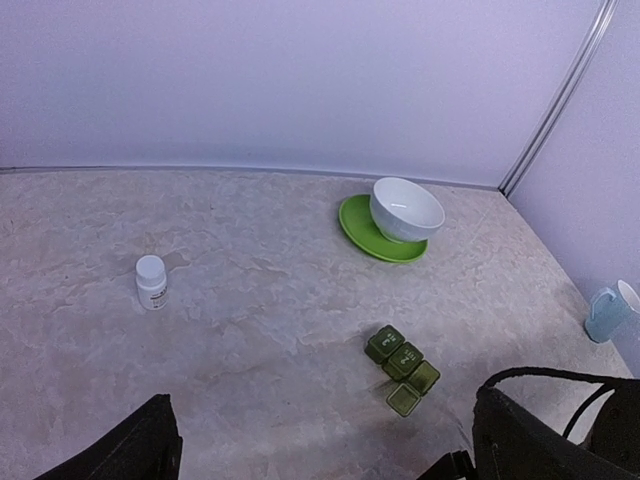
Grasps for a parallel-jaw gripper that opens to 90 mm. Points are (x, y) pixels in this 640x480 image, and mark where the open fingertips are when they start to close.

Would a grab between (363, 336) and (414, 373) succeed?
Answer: No

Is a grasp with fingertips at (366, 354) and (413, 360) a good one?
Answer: No

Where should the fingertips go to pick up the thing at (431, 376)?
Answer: [[375, 386], [443, 385]]

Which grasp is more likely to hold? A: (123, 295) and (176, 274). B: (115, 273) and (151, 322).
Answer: A

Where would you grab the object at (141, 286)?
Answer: [[128, 288], [176, 282]]

